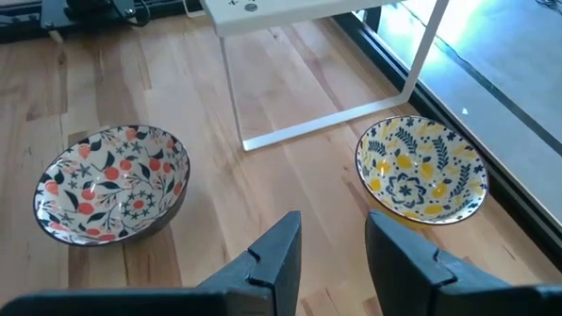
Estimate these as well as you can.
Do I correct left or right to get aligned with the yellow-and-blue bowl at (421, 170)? right
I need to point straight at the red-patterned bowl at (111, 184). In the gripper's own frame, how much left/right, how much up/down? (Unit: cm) 20.2 cm to the left, 6.1 cm down
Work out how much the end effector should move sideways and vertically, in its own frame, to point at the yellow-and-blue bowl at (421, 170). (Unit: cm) 11.0 cm to the right, 5.8 cm down
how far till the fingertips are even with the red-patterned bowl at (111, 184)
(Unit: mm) approximately 176 mm
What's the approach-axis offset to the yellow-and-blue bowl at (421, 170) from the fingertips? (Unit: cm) approximately 20.8 cm
